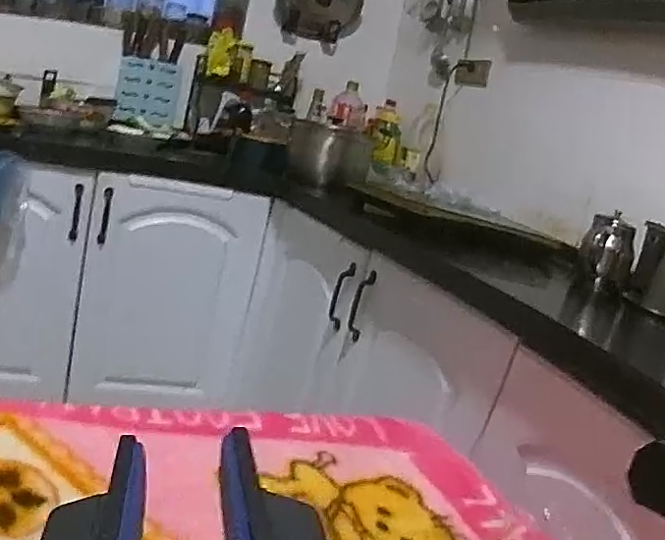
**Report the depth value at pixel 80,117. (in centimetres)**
about 140.7 cm

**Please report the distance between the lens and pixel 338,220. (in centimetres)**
about 112.5 cm

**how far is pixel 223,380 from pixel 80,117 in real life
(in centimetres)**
about 77.2 cm

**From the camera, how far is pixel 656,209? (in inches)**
about 44.3 in

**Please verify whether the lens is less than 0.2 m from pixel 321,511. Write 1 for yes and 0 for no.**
0

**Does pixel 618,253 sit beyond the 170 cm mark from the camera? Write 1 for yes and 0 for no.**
0

